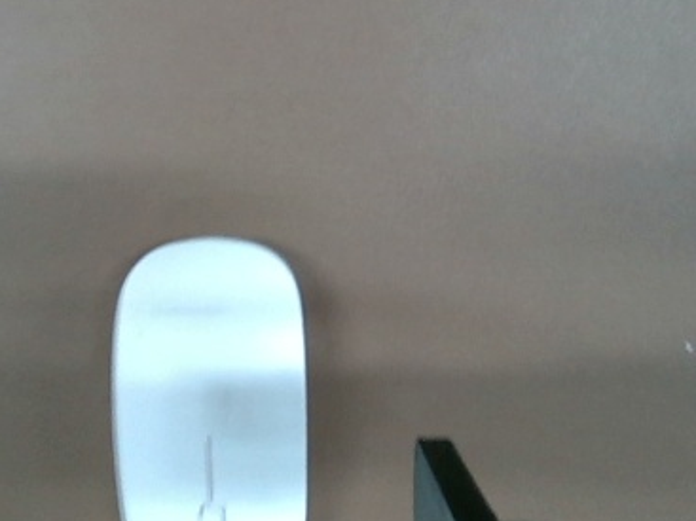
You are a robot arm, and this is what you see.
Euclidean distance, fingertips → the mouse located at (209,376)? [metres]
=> 0.07 m
